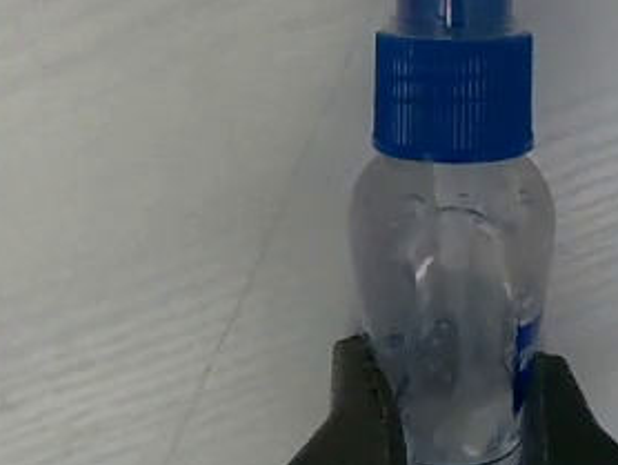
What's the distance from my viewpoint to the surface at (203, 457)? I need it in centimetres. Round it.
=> Its depth is about 16 cm.
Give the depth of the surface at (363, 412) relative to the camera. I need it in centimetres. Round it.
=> That's 11 cm.
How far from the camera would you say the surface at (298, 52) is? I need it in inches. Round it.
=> The camera is 5 in from the surface at (298, 52).
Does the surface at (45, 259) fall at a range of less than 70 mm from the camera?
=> no
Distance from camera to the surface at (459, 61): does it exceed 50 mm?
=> yes
